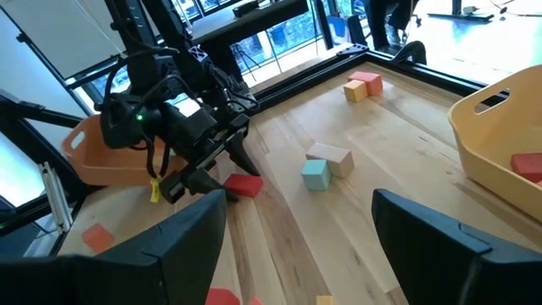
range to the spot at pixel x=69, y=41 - 2412 mm
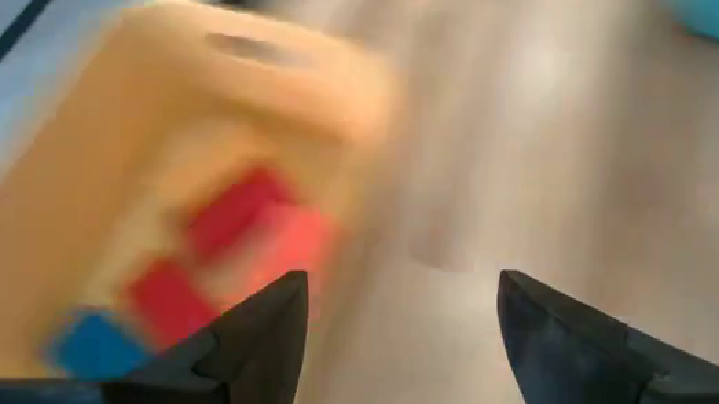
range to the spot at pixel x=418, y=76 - 278 mm
